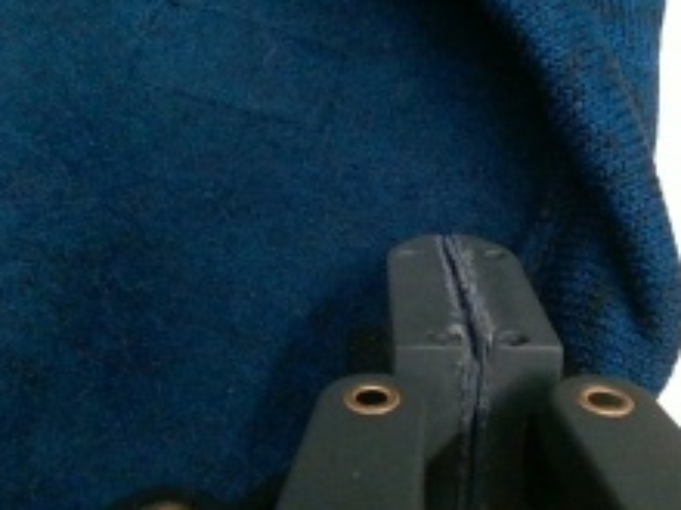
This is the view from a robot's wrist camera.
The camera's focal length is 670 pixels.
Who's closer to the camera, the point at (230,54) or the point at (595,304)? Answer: The point at (595,304)
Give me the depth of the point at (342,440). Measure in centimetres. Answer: 6.7cm
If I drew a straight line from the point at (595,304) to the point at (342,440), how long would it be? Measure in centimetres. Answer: 4.7cm
